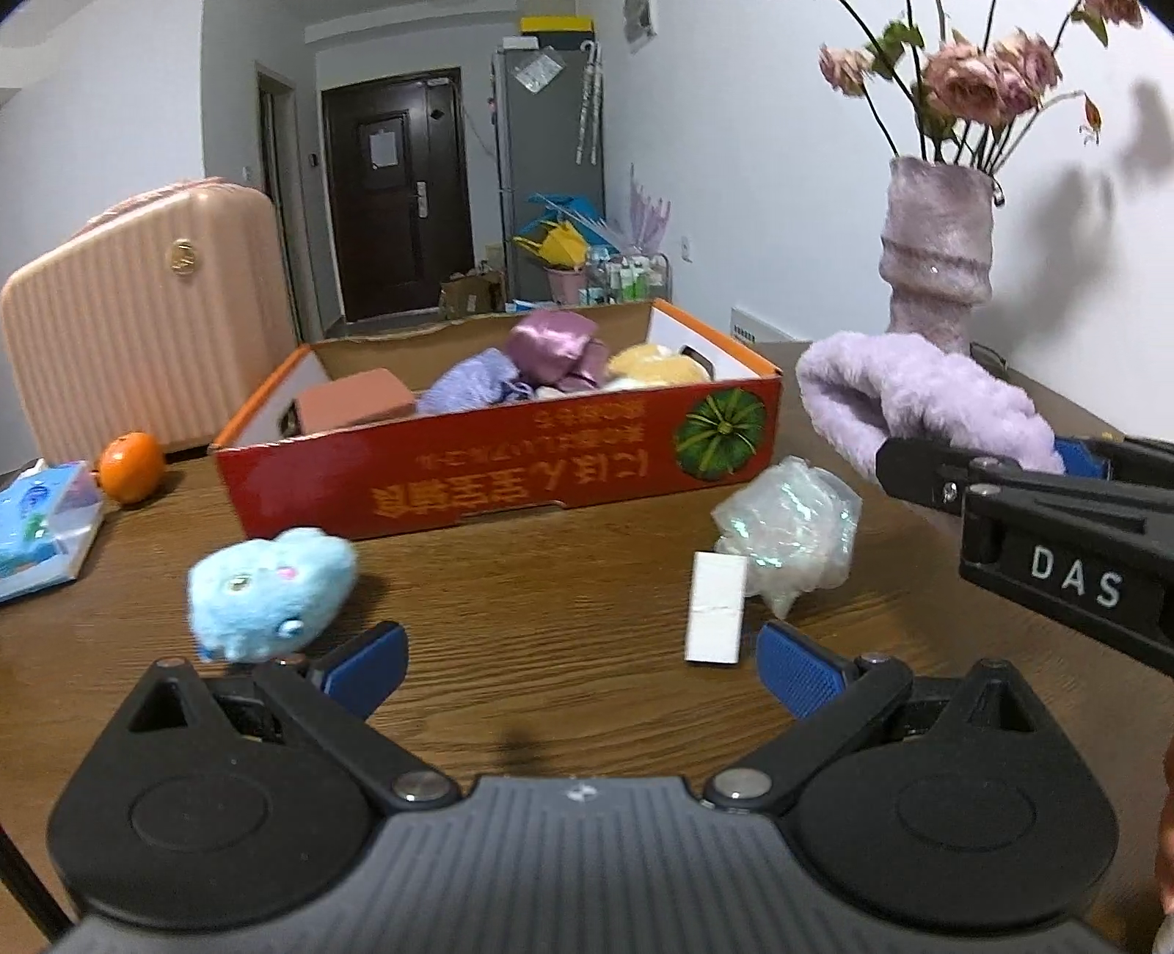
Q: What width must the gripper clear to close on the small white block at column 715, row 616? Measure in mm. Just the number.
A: 21
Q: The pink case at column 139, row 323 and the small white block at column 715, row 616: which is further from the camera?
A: pink case
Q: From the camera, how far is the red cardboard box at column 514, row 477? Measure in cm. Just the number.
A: 29
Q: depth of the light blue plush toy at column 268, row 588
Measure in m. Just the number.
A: 0.20
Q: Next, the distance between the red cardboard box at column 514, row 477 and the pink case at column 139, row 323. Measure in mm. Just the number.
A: 363
